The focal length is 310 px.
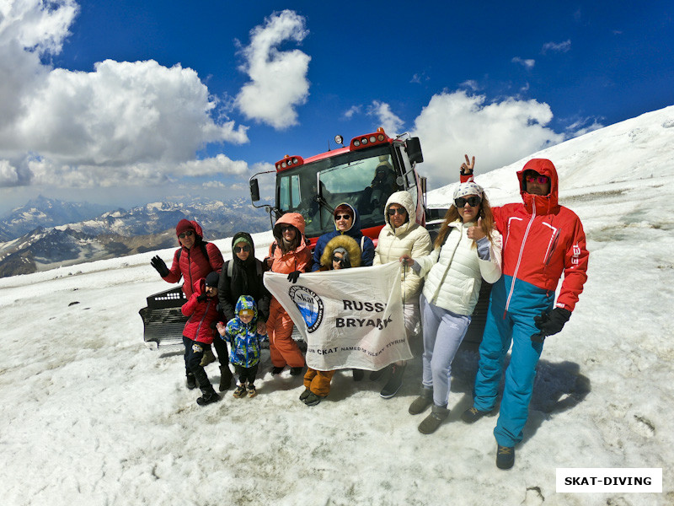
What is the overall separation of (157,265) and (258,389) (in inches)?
89.8

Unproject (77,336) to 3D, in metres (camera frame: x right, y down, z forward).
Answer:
(-5.57, 1.80, 6.66)

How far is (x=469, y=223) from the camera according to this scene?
3.05 metres

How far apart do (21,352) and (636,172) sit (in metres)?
51.0

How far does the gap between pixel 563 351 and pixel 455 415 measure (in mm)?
1969

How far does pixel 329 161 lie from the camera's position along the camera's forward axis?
593 centimetres

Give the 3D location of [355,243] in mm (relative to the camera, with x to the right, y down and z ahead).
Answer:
(221, -118, 3781)

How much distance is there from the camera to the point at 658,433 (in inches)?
114

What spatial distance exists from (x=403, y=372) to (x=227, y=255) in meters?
15.2

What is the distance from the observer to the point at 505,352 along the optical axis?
10.6 ft

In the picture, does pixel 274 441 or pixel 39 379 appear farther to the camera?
pixel 39 379

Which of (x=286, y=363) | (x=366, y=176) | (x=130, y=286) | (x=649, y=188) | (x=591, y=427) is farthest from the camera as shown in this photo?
(x=649, y=188)

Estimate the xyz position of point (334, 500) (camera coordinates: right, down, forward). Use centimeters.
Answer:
(-2, 216, 270)

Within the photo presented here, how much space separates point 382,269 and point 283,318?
1637 mm

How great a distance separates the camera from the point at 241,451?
329cm

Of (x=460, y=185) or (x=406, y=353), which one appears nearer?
(x=460, y=185)

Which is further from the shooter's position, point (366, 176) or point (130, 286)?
point (130, 286)

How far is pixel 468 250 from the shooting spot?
304cm

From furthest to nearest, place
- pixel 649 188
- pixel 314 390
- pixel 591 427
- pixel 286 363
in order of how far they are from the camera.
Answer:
pixel 649 188 → pixel 286 363 → pixel 314 390 → pixel 591 427

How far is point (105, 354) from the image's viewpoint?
224 inches

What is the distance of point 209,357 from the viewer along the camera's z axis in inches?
198

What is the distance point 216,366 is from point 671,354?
6240 mm

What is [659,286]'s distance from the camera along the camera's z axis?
17.6 feet
